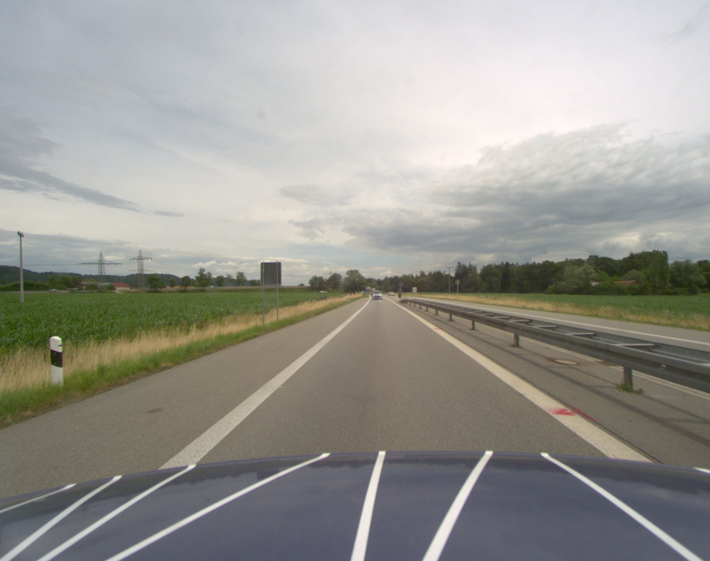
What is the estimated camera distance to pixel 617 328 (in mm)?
12748

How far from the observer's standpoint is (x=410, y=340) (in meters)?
10.5

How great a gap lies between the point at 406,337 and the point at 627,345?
7054mm

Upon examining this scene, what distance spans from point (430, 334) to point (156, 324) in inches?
825

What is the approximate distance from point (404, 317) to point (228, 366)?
13247mm

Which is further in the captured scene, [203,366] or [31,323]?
[31,323]

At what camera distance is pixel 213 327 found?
2497 centimetres

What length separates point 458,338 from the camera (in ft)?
34.8

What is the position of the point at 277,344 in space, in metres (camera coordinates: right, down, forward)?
(-2.53, 2.17, 10.86)

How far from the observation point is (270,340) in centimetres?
1180

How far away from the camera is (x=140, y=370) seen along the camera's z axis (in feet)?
22.6

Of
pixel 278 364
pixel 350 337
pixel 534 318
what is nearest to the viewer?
pixel 278 364

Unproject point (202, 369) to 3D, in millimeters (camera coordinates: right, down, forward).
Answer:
(-3439, 2050, 7507)

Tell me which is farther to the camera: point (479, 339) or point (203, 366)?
point (479, 339)

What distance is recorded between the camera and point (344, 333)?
13.1 meters

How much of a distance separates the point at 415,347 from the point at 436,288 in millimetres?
61921

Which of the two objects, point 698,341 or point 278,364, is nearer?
point 278,364

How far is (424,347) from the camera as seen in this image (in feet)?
29.5

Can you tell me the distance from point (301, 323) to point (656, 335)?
1611 cm

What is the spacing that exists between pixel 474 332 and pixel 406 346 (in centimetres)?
434

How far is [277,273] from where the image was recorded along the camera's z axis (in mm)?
17993

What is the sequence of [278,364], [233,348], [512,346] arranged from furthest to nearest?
[233,348] → [512,346] → [278,364]

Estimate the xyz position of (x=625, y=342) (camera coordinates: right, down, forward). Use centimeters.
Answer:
(910, 208, 977)
